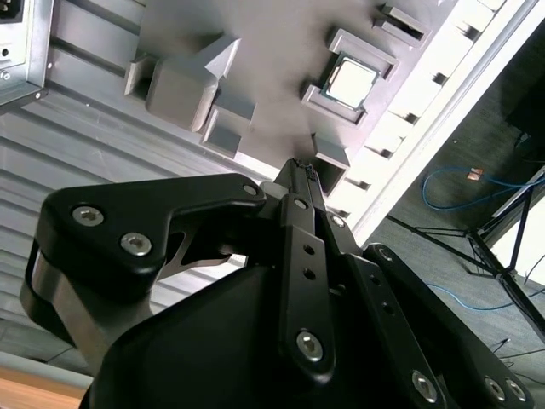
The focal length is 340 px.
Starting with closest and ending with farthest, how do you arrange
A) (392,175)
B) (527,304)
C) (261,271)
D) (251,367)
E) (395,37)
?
(251,367) < (261,271) < (395,37) < (392,175) < (527,304)

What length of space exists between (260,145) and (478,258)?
4.189ft

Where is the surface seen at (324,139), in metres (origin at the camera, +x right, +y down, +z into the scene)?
(0.050, -0.060, 0.317)

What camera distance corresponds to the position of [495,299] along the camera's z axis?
161.5 centimetres

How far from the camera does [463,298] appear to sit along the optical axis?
5.308 feet

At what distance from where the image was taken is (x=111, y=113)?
0.319 metres

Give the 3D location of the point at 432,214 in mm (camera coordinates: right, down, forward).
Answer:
(663, 49, 1386)

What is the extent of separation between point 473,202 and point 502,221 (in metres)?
0.159

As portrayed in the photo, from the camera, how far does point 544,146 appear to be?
1.117 m

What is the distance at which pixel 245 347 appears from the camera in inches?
2.59

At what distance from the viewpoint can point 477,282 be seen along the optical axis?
5.109 ft

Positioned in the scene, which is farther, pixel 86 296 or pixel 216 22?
pixel 216 22

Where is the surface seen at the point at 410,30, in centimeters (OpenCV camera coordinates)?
(10.4, -13.0, 25.2)

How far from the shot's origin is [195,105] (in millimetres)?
165

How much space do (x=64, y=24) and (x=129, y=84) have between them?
0.087m

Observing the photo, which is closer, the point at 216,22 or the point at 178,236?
the point at 178,236

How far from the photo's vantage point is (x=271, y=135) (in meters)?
0.318

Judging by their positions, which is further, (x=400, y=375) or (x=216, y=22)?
(x=216, y=22)

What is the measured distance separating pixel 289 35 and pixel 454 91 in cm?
15.5

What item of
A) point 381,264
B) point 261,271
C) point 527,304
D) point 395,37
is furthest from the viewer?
point 527,304

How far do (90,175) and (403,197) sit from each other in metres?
1.226

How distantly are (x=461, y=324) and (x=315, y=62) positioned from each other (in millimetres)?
242

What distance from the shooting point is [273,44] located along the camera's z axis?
0.908 feet
